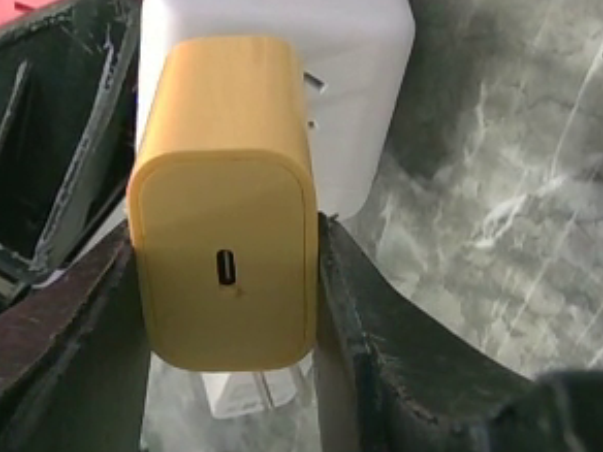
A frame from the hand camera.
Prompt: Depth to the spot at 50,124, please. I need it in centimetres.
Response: 20.3 cm

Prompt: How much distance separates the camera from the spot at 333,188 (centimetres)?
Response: 19.5 cm

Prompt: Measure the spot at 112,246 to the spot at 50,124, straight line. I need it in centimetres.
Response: 9.1 cm

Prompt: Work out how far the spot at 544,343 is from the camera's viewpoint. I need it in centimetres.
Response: 17.1 cm

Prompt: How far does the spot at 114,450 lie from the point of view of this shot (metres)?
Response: 0.116 m

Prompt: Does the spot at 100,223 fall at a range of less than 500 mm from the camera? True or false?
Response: true

